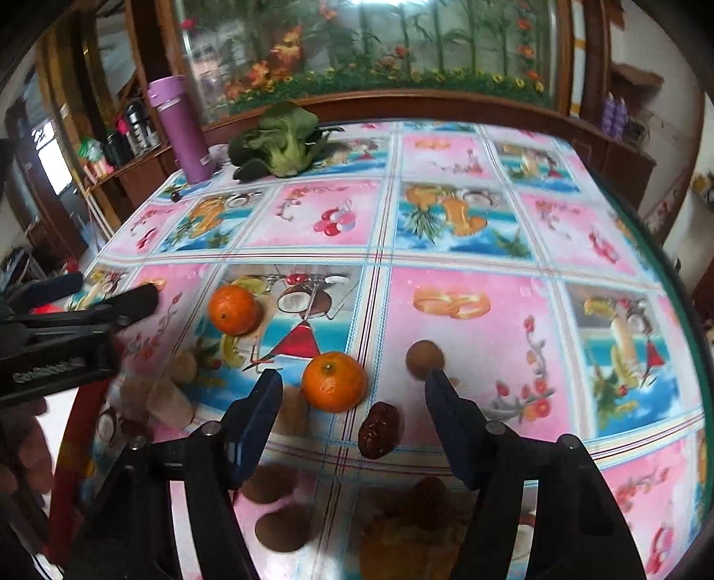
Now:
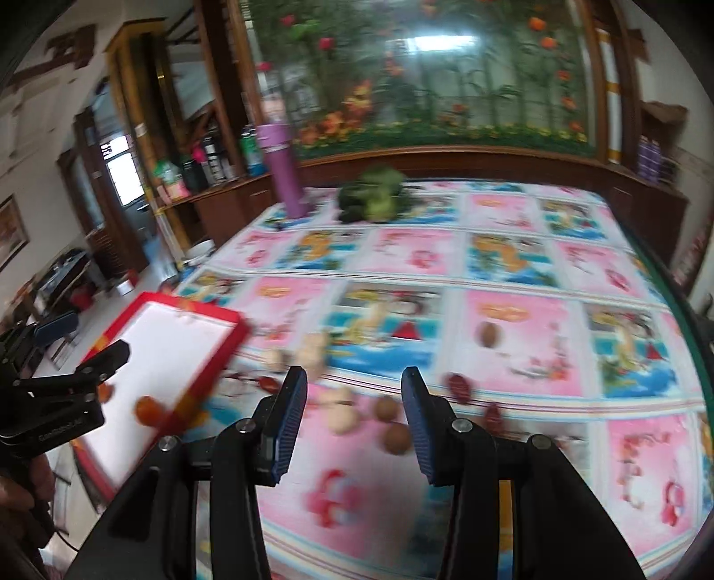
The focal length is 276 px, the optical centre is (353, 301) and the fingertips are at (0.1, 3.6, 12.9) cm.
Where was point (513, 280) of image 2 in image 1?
[463, 249]
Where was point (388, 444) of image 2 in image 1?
[261, 538]
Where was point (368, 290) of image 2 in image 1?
[252, 276]
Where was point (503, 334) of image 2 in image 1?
[449, 342]
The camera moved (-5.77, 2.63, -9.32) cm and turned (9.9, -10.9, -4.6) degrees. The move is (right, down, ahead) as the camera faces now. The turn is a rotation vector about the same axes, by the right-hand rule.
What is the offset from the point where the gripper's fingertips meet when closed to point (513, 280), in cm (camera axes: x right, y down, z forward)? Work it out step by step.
Same point in image 1: (463, 249)
Lens distortion: noticeable, but triangulation still works here
With the camera's turn undone = (463, 249) rotated by (-9.9, 10.9, 4.6) degrees = (530, 307)
Parallax in y = 307 − 280 = 27 px
Pixels from centre = 307 − 301 = 6 px
Depth = (focal length × move down − pixels from centre × move ahead) / parallax = (276 × 2.63 − 6 × (-9.32)) / 27 = (725.88 − (-55.92)) / 27 = 781.8 / 27 = 29.0 cm
Right of the camera ≈ 19.2 cm
Down from the camera ≈ -2.5 cm
Offset = (right, down, depth) − fingertips = (19.2, -2.5, 29.0) − (0.1, 3.6, 12.9) = (19.1, -6.1, 16.1) cm
If I closed now, would that point be between the fingertips? no
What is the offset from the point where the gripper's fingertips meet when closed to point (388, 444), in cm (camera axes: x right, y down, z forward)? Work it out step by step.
Same point in image 1: (261, 538)
Lens distortion: too large to triangulate
Estimated depth ≈ 17.4 cm
Right of the camera ≈ 2.4 cm
Down from the camera ≈ 10.0 cm
Offset = (right, down, depth) − fingertips = (2.4, 10.0, 17.4) − (0.1, 3.6, 12.9) = (2.3, 6.4, 4.5) cm
If I closed now, would that point be between the fingertips? no
